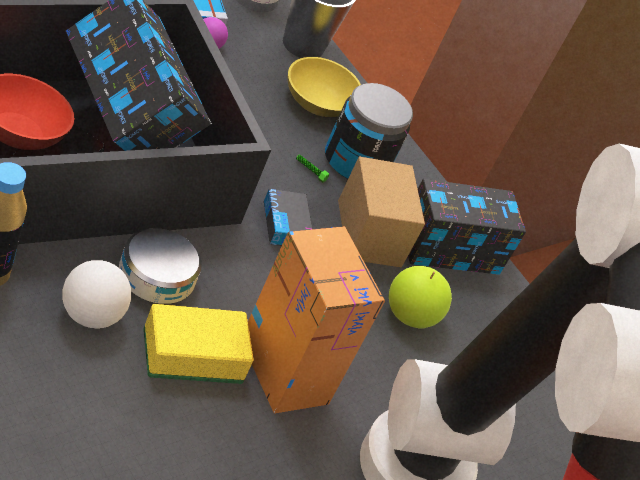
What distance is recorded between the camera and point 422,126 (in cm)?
289.3

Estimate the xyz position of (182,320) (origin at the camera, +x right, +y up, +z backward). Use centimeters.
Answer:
(-14.1, -8.2, -142.5)

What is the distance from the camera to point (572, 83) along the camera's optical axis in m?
2.669

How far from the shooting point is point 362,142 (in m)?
1.673

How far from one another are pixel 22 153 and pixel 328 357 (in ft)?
1.430

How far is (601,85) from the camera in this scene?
8.995 ft

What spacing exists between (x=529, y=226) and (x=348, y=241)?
172.7 cm

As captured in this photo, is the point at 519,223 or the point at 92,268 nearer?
the point at 92,268

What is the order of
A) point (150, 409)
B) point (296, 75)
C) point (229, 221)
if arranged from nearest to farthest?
point (150, 409), point (229, 221), point (296, 75)

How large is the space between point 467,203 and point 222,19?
0.428 m

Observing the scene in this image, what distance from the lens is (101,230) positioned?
1516mm

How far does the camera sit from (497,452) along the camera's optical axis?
1348 millimetres

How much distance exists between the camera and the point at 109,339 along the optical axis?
1.430 m

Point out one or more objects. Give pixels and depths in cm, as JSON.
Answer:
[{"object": "can", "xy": [160, 265], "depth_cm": 147.5}, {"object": "box", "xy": [137, 77], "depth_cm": 150.5}]

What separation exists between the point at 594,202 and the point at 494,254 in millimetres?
621

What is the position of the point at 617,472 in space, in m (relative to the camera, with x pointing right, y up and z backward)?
(0.206, -0.161, -0.963)

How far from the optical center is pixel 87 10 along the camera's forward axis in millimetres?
1603

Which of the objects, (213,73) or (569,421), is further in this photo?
(213,73)
